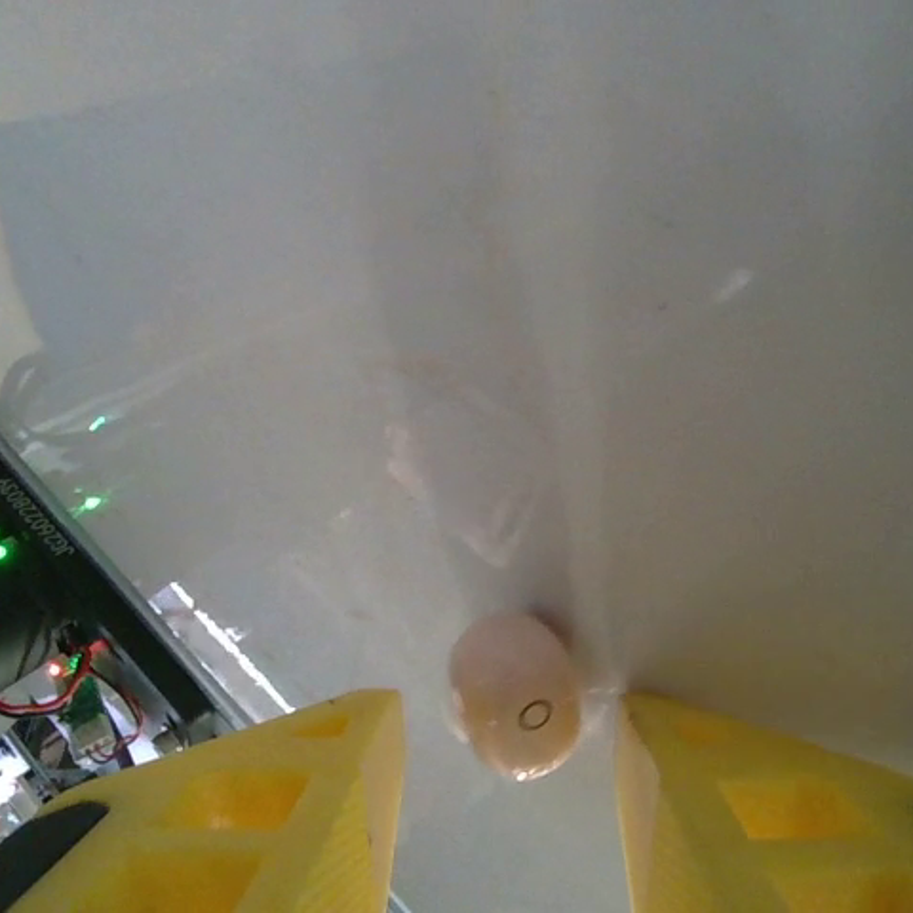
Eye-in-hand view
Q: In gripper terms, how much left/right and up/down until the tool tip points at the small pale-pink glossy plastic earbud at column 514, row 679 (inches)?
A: Approximately 0.0 inches right and 0.4 inches up.
